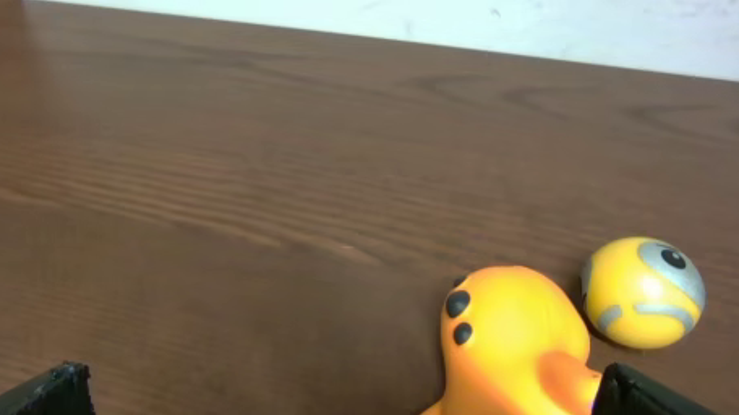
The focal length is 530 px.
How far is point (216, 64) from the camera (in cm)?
53.6
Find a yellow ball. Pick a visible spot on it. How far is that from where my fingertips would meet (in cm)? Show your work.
Where the fingertips would meet: at (330, 394), depth ≈ 9.5 cm
Yellow ball: at (644, 287), depth ≈ 25.3 cm
Ahead = object depth - fingertip depth = 25.3 - 9.5 = 15.8 cm
Right of the fingertips ≈ 15.0 cm
Down from the fingertips ≈ 0.5 cm
Straight-line distance = √(ahead² + right² + down²) = √(15.8² + 15.0² + 0.5²) = 21.8 cm
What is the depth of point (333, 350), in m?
0.279
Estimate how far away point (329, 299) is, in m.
0.305
